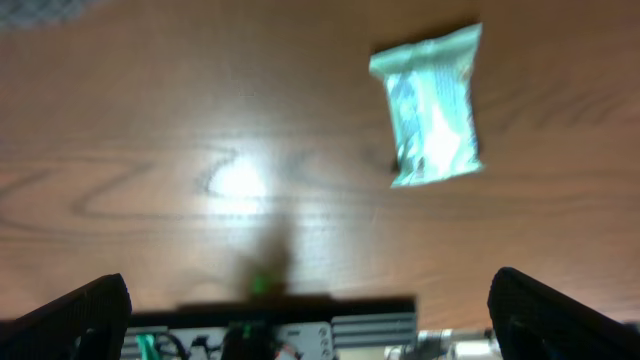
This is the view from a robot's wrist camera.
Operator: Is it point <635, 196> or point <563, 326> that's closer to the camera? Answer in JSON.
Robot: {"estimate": "point <563, 326>"}
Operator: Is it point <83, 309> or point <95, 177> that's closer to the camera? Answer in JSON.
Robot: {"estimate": "point <83, 309>"}
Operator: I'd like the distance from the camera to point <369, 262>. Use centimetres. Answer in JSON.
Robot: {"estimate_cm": 37.1}
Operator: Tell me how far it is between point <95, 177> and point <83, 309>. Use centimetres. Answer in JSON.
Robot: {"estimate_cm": 30.7}
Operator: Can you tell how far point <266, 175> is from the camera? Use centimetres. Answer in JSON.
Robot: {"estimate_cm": 32.5}
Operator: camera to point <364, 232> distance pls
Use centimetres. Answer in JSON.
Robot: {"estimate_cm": 35.3}
